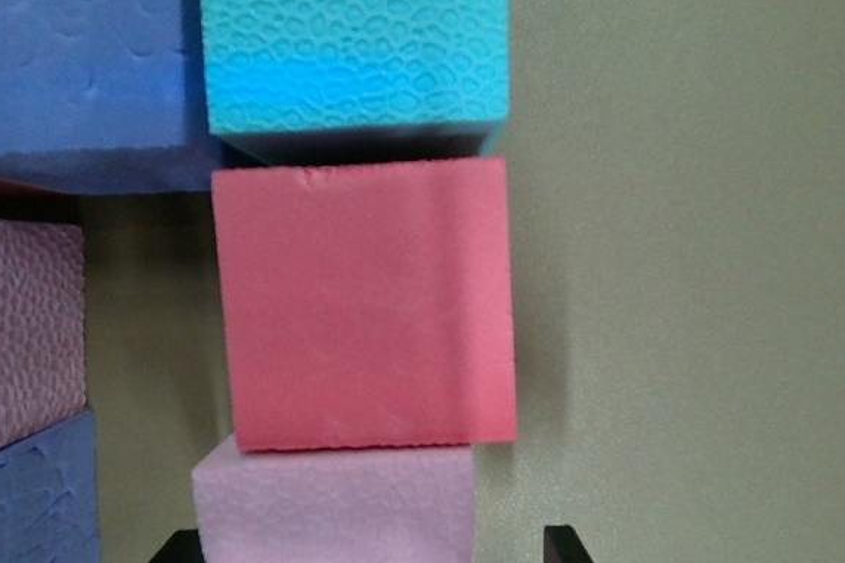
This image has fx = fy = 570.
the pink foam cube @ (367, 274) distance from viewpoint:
11.6 centimeters
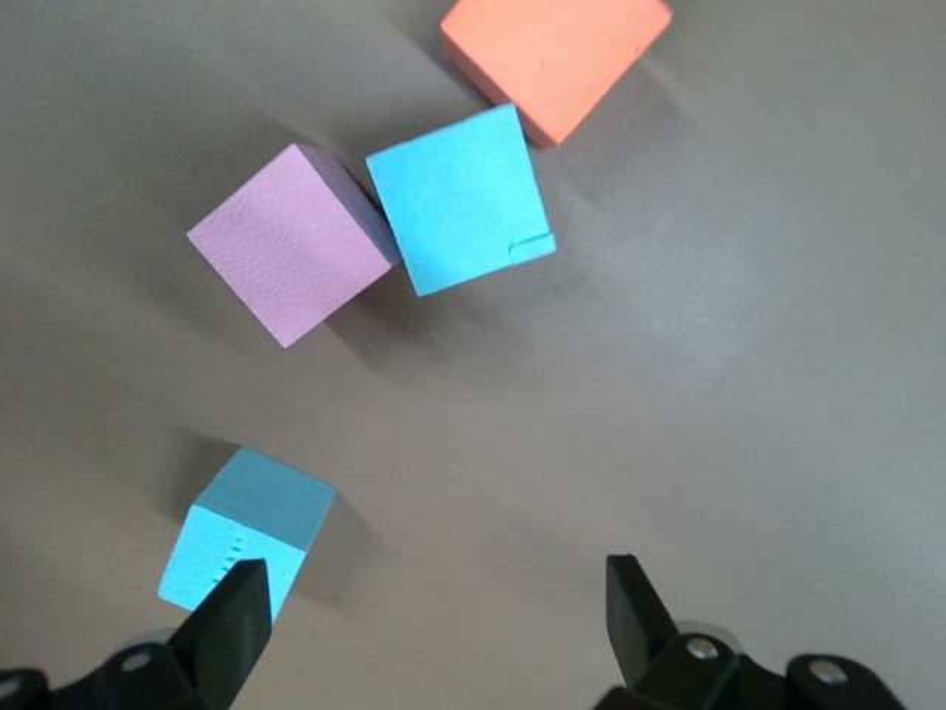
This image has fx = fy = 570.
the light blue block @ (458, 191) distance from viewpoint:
22.7 centimeters
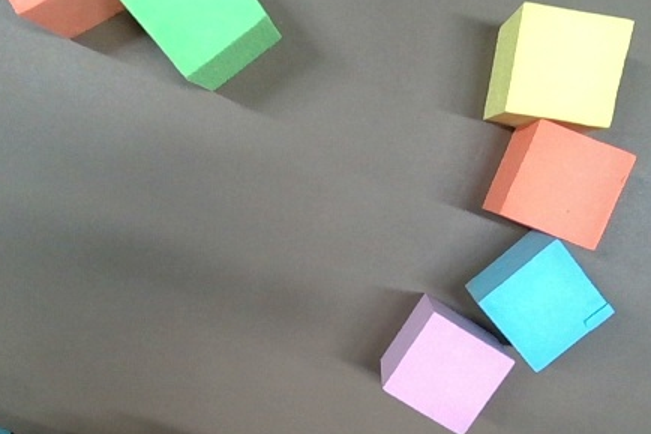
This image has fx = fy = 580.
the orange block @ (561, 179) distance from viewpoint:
33.8 centimeters
